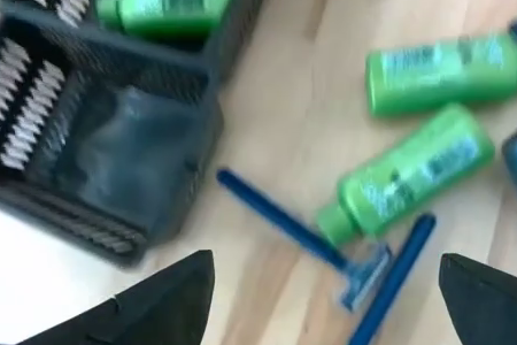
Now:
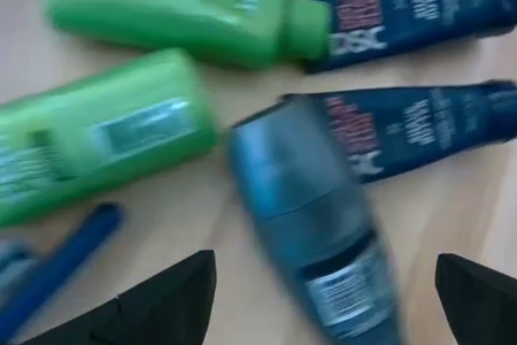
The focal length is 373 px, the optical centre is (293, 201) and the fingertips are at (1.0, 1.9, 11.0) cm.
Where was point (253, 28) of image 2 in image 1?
[503, 74]
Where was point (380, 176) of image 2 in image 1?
out of view
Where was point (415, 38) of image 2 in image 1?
out of view
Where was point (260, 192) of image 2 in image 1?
out of view
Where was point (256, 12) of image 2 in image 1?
[503, 63]
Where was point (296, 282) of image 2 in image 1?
out of view
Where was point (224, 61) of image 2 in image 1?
[482, 101]
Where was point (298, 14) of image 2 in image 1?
out of view
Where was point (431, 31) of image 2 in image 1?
out of view
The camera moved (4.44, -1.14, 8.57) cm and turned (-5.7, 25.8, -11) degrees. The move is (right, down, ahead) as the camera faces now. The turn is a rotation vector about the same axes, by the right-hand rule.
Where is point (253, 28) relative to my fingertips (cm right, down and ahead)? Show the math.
Match in image 1: (503, 74)
Lens distortion: small
Without the rotation = (503, 74) rotated by (5.7, -25.8, 11) degrees = (341, 75)
Parallax in x = 341 - 253 = 88 px
Pixels from centre = 341 - 293 = 48 px
Depth = (focal length · move right - pixels from centre · move ahead) / parallax = (373 · 4.44 - 48 · 8.57) / 88 = (1656.12 - 411.36) / 88 = 1244.76 / 88 = 14.1 cm
Right of the camera = (x - centre x) · depth / focal length = (253 - 293) · 14.1 / 373 = -1.5 cm
Down from the camera = (y - centre y) · depth / focal length = (28 - 201) · 14.1 / 373 = -6.5 cm
Offset = (right, down, depth) - fingertips = (-1.5, -6.5, 14.1) - (1.0, 1.9, 11.0) = (-2.5, -8.4, 3.1) cm
Between the fingers? no
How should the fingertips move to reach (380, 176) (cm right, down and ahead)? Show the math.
Match in image 1: out of view, so can't triangulate
Depth ≈ 16.6 cm
Right of the camera = (x - centre x) · depth / focal length = (380 - 293) · 16.6 / 373 = 3.9 cm
Down from the camera = (y - centre y) · depth / focal length = (176 - 201) · 16.6 / 373 = -1.1 cm
Offset = (right, down, depth) - fingertips = (3.9, -1.1, 16.6) - (1.0, 1.9, 11.0) = (2.9, -3.0, 5.6) cm
Between the fingers? no
